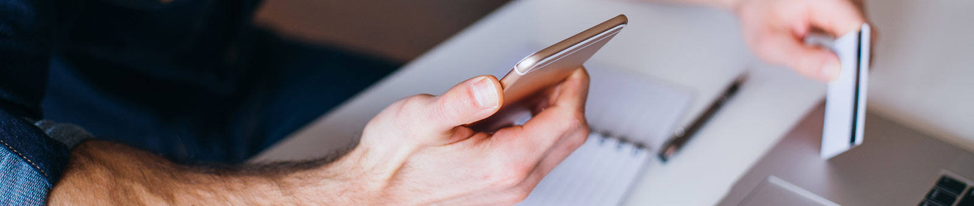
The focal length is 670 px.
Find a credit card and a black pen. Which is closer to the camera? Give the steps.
Credit card: pixel (847, 93), depth: about 42.9 cm
Black pen: pixel (696, 123), depth: about 52.4 cm
Compare the depths: 42.9 < 52.4
Closer: credit card
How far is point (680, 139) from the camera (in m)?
0.51
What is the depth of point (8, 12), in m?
0.42
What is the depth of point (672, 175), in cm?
49.2
